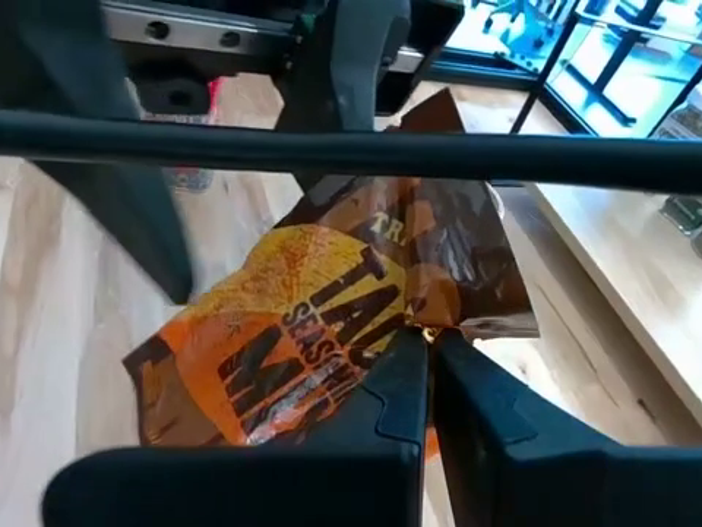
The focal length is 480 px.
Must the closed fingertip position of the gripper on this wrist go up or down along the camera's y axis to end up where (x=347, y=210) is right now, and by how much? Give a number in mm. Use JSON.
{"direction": "up", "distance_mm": 32}

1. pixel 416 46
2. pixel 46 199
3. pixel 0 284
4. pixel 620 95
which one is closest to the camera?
pixel 416 46

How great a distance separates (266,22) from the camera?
140mm

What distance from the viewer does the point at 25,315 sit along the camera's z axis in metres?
0.29

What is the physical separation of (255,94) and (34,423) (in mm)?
373

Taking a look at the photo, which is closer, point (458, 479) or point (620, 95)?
point (458, 479)

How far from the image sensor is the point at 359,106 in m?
0.13

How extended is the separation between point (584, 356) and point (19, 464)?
0.37 meters

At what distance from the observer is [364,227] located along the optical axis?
113 millimetres

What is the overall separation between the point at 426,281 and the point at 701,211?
1.524ft

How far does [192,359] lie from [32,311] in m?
0.22

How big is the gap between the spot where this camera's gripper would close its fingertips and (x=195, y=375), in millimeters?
63

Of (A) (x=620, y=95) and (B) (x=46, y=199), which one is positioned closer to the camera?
(B) (x=46, y=199)

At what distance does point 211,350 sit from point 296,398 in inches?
1.10

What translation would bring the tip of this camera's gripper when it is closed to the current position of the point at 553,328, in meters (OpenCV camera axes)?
(0.150, 0.035, 0.273)

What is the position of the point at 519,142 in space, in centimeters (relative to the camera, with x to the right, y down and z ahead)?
(2.3, -1.6, 6.3)

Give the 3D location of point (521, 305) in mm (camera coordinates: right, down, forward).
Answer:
(37, 9, 101)

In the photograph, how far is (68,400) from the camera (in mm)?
262

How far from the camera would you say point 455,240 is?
0.346 feet

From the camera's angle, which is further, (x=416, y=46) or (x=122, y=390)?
(x=122, y=390)

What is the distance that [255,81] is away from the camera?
0.53m

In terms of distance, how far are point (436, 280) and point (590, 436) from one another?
0.169 ft

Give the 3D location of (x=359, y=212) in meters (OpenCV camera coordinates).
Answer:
(0.002, -0.012, 0.114)

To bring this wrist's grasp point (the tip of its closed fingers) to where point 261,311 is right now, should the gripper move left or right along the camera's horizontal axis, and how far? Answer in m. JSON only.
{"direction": "left", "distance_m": 0.041}

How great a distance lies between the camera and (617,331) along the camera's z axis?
1.299 ft

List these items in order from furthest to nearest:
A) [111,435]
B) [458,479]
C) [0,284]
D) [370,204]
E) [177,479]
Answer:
[0,284]
[111,435]
[370,204]
[458,479]
[177,479]

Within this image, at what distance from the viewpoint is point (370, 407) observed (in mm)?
67
